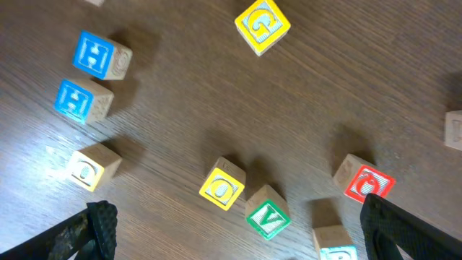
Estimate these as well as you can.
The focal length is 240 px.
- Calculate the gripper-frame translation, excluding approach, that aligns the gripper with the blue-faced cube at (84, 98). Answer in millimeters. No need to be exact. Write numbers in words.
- left: one hundred twenty-six millimetres and up: nine millimetres
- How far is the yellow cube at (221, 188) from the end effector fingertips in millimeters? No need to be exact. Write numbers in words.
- one hundred nine millimetres
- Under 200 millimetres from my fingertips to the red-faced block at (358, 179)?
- yes
